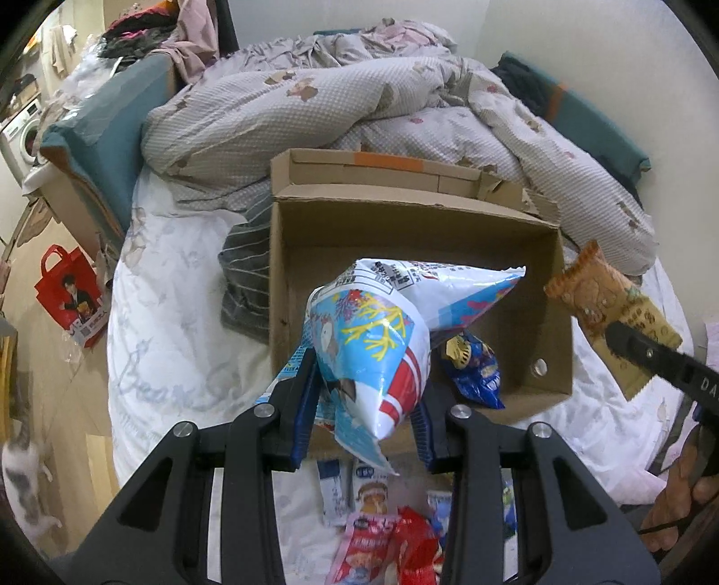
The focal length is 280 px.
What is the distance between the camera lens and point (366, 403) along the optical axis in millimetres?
66

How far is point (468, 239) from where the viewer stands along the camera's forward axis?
0.272 metres

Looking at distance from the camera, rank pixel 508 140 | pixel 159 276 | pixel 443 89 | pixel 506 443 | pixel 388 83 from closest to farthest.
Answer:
pixel 506 443, pixel 159 276, pixel 388 83, pixel 508 140, pixel 443 89

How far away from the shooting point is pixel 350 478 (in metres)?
0.218

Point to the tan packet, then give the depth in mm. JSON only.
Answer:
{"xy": [598, 302], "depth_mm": 136}

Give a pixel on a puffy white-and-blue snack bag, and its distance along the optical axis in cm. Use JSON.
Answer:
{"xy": [382, 333], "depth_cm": 7.3}

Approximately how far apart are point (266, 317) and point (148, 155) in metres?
0.392

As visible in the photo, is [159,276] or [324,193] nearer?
[324,193]

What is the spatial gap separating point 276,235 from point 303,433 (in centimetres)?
13.7

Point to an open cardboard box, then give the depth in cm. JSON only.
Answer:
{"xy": [418, 225], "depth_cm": 23.7}

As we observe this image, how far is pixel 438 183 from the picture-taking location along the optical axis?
0.374 m

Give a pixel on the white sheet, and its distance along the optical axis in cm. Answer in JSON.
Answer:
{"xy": [180, 351], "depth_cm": 26.2}

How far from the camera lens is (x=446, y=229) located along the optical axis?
247mm

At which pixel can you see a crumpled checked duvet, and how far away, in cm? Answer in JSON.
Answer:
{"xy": [360, 104], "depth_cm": 34.9}

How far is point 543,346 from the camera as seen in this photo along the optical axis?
259mm

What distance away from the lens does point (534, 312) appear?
0.908 feet

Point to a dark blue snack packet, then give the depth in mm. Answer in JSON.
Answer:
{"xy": [477, 371], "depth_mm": 249}

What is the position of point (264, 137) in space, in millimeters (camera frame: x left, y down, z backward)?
(134, -210, -328)

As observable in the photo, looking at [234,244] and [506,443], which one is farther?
[234,244]

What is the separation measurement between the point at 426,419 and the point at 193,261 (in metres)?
0.356

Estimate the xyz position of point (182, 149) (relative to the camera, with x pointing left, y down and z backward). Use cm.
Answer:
(27.6, -21.5, -32.3)

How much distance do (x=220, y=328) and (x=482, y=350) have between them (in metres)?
0.283

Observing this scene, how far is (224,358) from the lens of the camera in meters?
0.270
